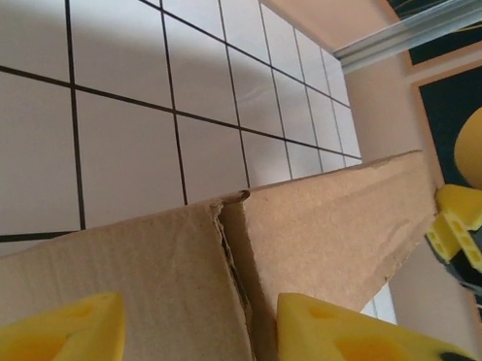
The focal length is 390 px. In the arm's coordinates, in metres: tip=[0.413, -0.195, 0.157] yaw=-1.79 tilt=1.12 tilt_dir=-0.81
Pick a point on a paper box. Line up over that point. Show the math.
Paper box: at (321, 229)
Where the gripper would land: (198, 311)
Error right in the image ~ 0.046 m
Error up in the image ~ 0.027 m
Image right, in the arm's axes = (cos(yaw), sin(yaw)) = (cos(-1.79), sin(-1.79)) = (-0.217, -0.976)
Image up, in the arm's axes = (-sin(yaw), cos(yaw)) = (0.976, -0.217)
Move = error right * image right + error up * image up = 0.046 * (-0.217, -0.976) + 0.027 * (0.976, -0.217) = (0.016, -0.051) m
New position = tip + move = (0.413, -0.195) + (0.016, -0.051) = (0.429, -0.246) m
Distance to move = sqrt(0.016**2 + (-0.051)**2) = 0.053 m
Lined up to begin with (within 0.02 m)? 0.053 >= 0.02, so no
